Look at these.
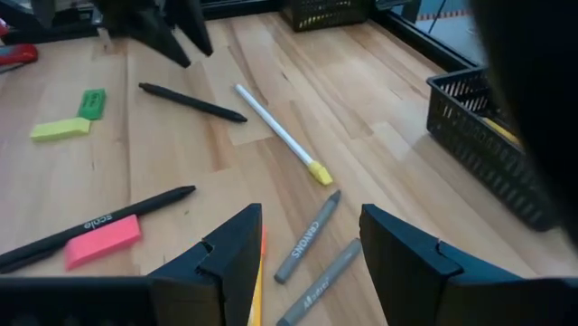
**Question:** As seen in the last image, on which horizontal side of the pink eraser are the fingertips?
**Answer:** right

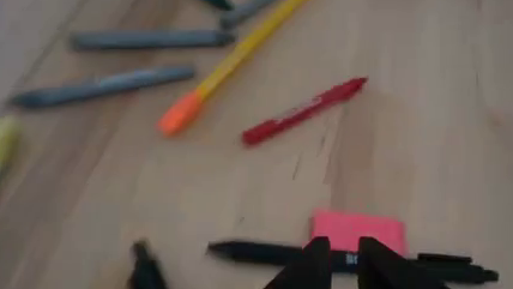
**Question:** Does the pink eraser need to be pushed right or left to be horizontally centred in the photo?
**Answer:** left

